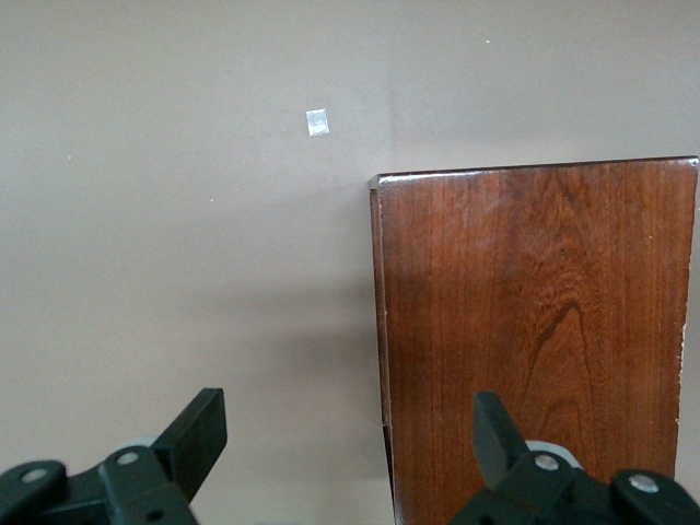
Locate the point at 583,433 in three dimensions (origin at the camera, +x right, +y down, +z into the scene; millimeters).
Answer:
(205, 148, 374)

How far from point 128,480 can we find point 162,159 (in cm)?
49.6

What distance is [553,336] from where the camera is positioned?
357 millimetres

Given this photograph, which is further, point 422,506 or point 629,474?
point 422,506

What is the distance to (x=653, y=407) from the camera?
36.9cm

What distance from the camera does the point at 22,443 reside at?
1.931 ft

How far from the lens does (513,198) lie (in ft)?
1.103

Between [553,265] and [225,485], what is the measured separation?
536mm

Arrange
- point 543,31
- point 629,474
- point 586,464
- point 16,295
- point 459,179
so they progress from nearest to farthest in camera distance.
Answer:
point 629,474
point 459,179
point 586,464
point 543,31
point 16,295

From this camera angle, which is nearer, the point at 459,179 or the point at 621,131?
the point at 459,179

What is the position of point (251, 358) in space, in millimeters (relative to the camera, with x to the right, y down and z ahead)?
(-138, 123, 571)

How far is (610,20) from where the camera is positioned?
50.5 centimetres

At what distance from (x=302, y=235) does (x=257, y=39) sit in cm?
23.9

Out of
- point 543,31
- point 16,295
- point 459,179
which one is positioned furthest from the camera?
point 16,295

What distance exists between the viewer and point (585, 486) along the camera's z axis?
103mm

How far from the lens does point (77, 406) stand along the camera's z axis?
0.580 m

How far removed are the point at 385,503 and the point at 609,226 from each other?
1.620 feet

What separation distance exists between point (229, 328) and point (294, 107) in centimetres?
29.6

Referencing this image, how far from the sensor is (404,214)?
0.336 metres

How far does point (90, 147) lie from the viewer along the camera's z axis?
1.704 feet

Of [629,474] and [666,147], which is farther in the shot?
[666,147]

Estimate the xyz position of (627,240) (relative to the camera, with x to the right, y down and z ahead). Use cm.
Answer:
(22.4, -2.2, 34.3)

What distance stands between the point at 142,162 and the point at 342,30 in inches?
11.53
